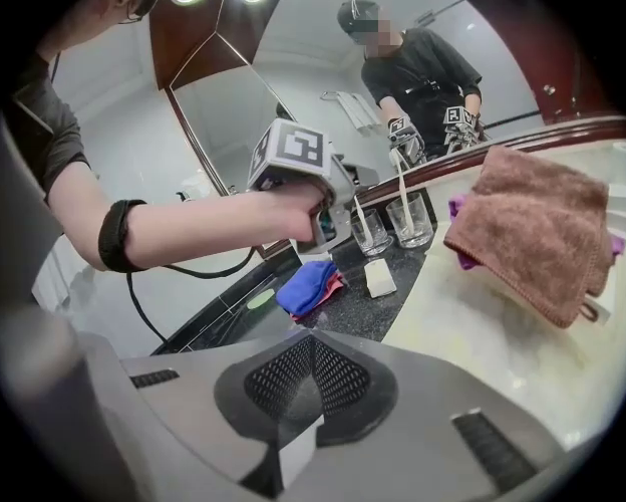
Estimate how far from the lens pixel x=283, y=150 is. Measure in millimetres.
Roughly 133 mm from the viewpoint.
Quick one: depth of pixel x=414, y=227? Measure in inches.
About 10.4 in from the camera.
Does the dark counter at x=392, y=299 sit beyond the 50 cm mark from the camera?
No.
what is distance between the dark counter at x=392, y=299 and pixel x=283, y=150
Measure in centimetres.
Close to 24.3 cm.
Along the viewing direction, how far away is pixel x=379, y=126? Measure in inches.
It's 46.7 in away.
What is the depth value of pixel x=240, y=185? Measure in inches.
Depth: 63.0 in.
